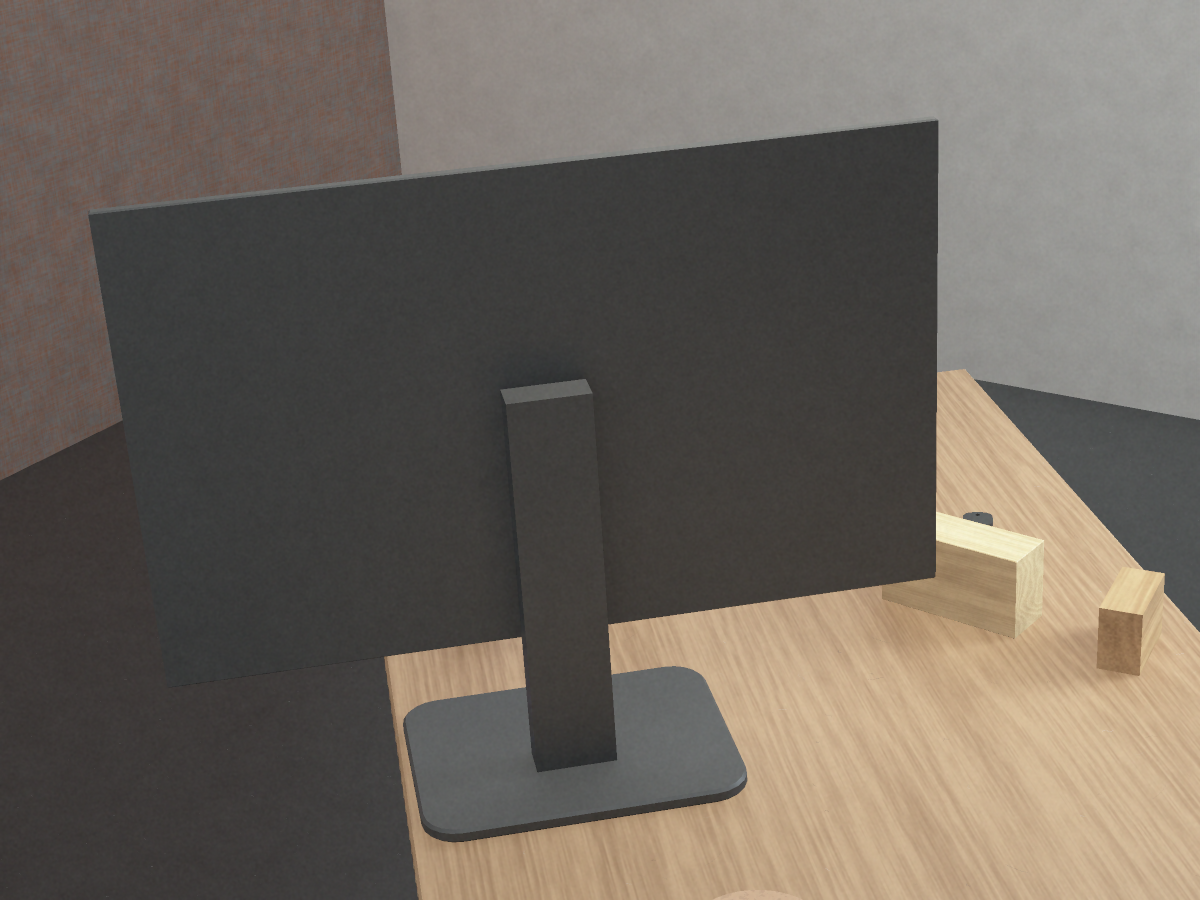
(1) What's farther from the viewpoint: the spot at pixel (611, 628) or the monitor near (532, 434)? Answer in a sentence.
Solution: Ranking the spot at pixel (611, 628) and the monitor near (532, 434) by depth, the farther comes out as the spot at pixel (611, 628).
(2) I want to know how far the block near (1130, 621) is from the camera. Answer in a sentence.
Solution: The depth of the block near (1130, 621) is 1.48 meters.
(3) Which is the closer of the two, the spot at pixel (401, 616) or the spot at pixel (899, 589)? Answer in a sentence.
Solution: Checking the spot at pixel (401, 616) against the spot at pixel (899, 589), the one with less depth is the spot at pixel (401, 616).
